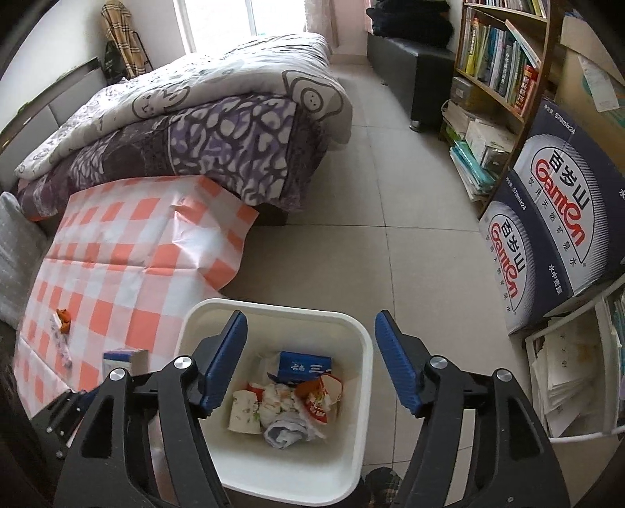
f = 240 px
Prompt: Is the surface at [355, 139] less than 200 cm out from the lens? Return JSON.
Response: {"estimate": true}

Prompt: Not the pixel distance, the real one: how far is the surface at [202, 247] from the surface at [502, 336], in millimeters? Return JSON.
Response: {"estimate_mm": 706}

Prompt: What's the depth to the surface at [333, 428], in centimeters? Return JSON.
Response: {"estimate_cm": 37.3}

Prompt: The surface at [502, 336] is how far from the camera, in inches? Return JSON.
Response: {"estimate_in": 17.9}

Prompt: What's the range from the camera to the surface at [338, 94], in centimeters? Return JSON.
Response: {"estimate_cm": 46.2}

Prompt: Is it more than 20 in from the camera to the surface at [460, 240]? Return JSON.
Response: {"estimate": true}

